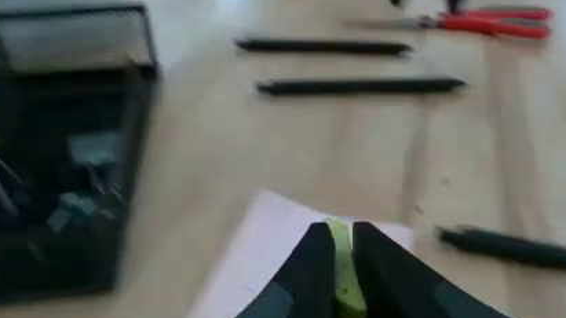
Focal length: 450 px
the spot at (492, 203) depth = 0.218 m
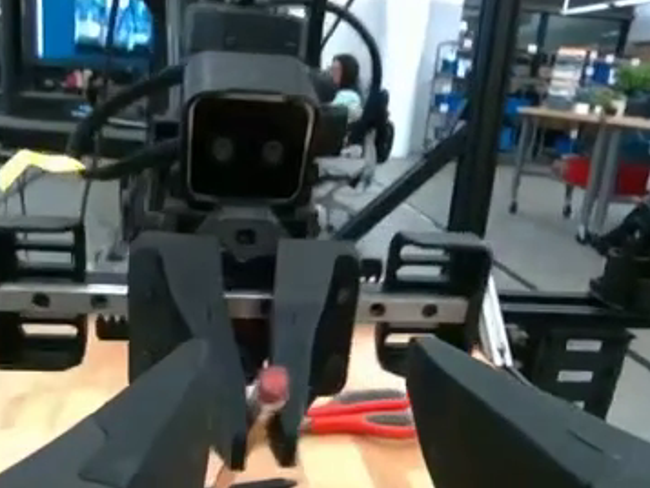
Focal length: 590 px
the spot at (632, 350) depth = 2.889 m
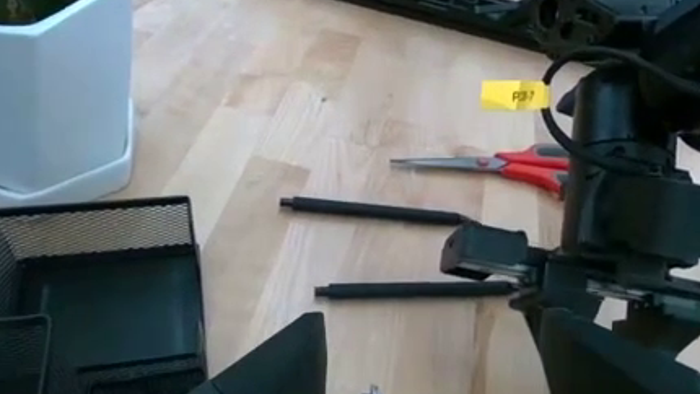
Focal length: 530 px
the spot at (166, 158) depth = 0.410 m
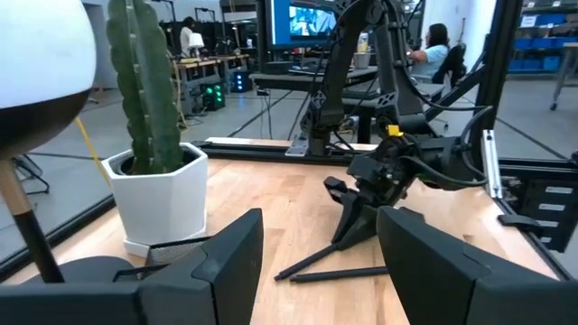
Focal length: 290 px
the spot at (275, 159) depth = 0.764 m
